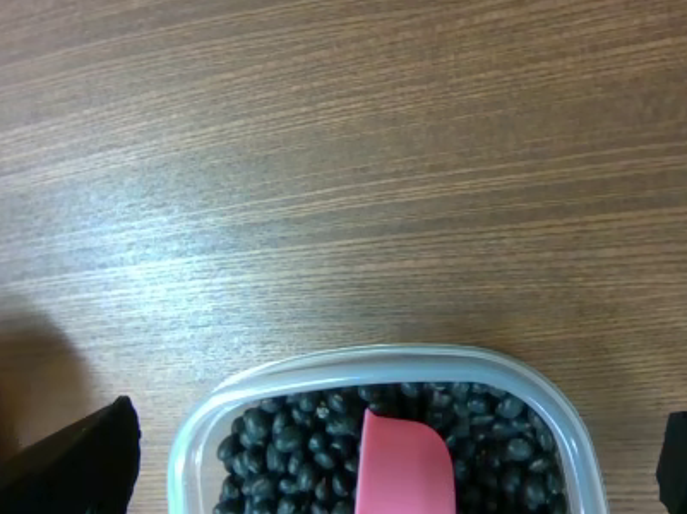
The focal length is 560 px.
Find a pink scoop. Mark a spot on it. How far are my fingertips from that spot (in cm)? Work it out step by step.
Where the fingertips would meet: at (408, 435), depth ~ 9.5 cm
Pink scoop: at (405, 513), depth ~ 18.6 cm
Forward = object depth - fingertip depth = 18.6 - 9.5 = 9.1 cm
Right of the fingertips ~ -0.1 cm
Down from the fingertips ~ 6.0 cm
Straight-line distance = sqrt(forward**2 + right**2 + down**2) = sqrt(9.1**2 + (-0.1)**2 + 6.0**2) = 10.9 cm
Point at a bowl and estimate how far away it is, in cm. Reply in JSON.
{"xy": [386, 362], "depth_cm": 19.5}
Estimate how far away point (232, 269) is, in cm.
29.2
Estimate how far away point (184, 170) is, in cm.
30.1
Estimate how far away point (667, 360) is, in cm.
23.8
